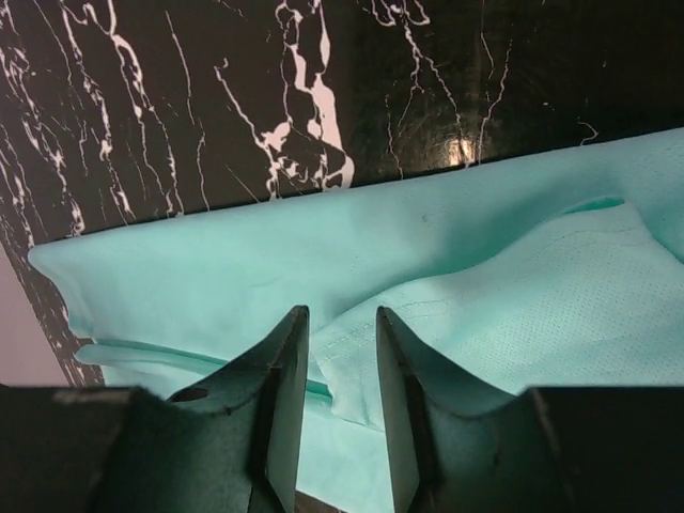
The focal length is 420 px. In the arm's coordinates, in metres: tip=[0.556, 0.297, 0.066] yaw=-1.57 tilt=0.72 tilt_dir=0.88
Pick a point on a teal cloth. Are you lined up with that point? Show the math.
Teal cloth: pixel (532, 266)
Spot straight below the gripper: (399, 269)
Gap right in the picture ≈ 0.054 m
Gap up in the picture ≈ 0.018 m
Picture right, in the arm's axes = (cos(yaw), sin(yaw)) = (cos(-1.57), sin(-1.57)) = (0.001, -1.000)
Picture up, in the arm's axes = (-sin(yaw), cos(yaw)) = (1.000, 0.001)
Move = gap right · picture right + gap up · picture up = 0.054 · (0.001, -1.000) + 0.018 · (1.000, 0.001) = (0.018, -0.054) m
Target = tip + move = (0.556, 0.297) + (0.018, -0.054) = (0.574, 0.243) m
Length of the move = √(0.018² + (-0.054)²) = 0.057 m
Lined up (within 0.02 m)? 0.057 ≥ 0.02, so no
